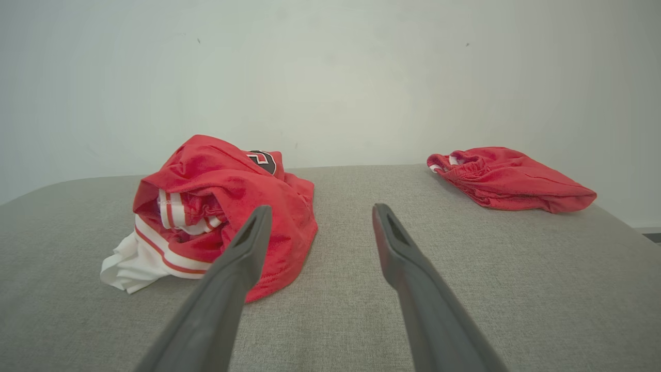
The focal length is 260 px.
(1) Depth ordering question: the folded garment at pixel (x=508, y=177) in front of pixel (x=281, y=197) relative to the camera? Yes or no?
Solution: No.
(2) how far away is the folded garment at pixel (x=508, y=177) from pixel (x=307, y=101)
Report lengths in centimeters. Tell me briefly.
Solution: A straight line from pixel (x=307, y=101) to the folded garment at pixel (x=508, y=177) would be 44.5cm long.
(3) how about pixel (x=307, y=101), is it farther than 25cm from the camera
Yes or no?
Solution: Yes.
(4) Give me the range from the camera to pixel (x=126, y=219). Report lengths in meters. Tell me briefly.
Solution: The estimated depth of pixel (x=126, y=219) from the camera is 0.336m.
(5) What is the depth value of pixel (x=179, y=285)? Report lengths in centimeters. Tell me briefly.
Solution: The distance between the lens and pixel (x=179, y=285) is 23.7cm.
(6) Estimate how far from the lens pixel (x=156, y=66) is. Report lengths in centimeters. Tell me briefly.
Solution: Pixel (x=156, y=66) lies at roughly 56.9cm from the camera.
